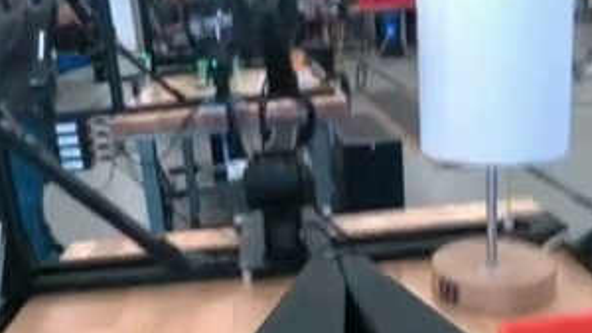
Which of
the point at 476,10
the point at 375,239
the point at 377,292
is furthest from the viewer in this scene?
the point at 375,239

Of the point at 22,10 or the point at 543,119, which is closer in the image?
the point at 543,119

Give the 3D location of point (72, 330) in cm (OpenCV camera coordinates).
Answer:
(-27.0, 19.7, 74.9)

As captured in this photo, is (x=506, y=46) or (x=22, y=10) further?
(x=22, y=10)

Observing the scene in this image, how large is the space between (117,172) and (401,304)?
2345 millimetres

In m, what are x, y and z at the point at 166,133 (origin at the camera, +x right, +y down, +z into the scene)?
(-0.415, -0.105, 2.026)

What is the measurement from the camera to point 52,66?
6.949ft

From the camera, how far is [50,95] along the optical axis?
2123mm

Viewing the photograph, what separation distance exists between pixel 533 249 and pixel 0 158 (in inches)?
26.90

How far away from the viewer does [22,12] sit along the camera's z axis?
190.5cm

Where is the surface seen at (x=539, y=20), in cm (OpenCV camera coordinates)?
(23.8, -14.2, 63.1)

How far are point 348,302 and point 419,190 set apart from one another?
297.6cm

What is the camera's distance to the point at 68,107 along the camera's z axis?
7.290 ft

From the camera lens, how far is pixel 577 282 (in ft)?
2.48

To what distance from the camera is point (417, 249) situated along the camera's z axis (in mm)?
865

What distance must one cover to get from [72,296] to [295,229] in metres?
0.31

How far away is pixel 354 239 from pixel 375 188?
4.699 ft

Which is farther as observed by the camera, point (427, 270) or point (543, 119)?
point (427, 270)

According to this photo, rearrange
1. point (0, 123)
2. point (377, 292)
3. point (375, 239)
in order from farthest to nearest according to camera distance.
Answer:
1. point (375, 239)
2. point (0, 123)
3. point (377, 292)

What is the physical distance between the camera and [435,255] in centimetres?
79.0

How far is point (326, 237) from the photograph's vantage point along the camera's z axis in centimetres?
85.8

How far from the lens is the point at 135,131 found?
2.05m

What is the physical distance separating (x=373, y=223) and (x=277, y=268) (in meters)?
0.19
